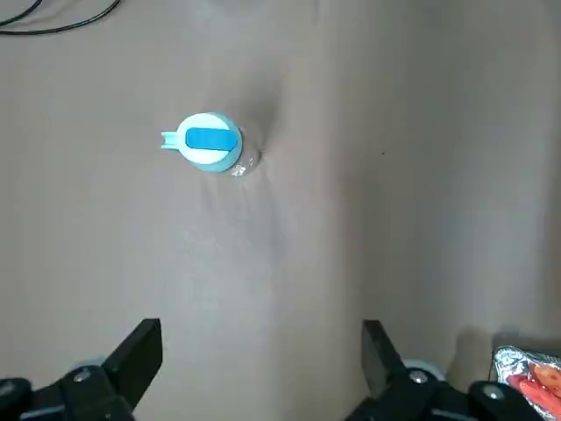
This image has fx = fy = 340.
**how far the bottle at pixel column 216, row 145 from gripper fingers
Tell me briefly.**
Around 242 mm to the bottle at pixel column 216, row 145.

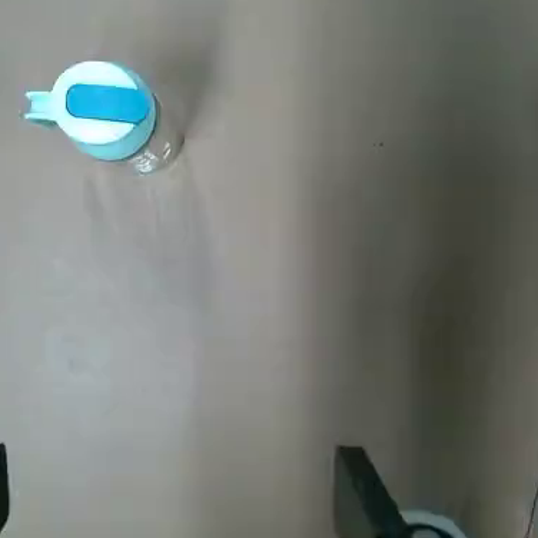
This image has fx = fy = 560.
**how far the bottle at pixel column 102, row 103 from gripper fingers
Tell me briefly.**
Around 266 mm to the bottle at pixel column 102, row 103.

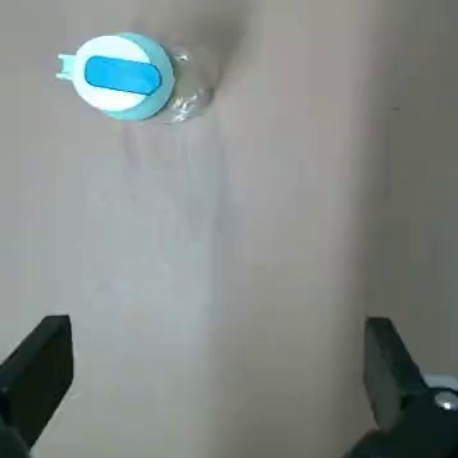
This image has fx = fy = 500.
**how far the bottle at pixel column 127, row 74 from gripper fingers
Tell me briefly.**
Around 233 mm to the bottle at pixel column 127, row 74.

